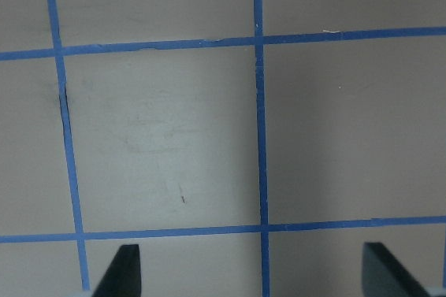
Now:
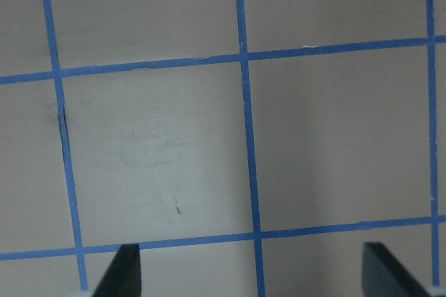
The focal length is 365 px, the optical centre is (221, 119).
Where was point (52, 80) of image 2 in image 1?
[53, 58]
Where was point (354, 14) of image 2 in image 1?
out of view
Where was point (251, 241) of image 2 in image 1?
[258, 234]
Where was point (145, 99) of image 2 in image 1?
[151, 82]
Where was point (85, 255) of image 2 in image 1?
[86, 241]
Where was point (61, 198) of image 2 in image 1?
[61, 182]
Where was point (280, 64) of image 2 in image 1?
[298, 50]
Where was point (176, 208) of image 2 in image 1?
[181, 197]
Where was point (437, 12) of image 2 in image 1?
out of view
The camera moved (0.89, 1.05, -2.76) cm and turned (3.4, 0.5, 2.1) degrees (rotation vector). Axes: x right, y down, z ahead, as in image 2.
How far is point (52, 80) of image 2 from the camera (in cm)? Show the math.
In image 1: (53, 58)
Lens distortion: small
Without the rotation = (53, 58) rotated by (-3.4, -0.5, -2.1) degrees = (49, 86)
Disparity in y = 86 − 80 = 6 px, too small to triangulate
Estimated depth ≈ 46.8 cm
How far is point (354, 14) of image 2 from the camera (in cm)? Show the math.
In image 1: out of view, so can't triangulate
Estimated depth ≈ 46.2 cm
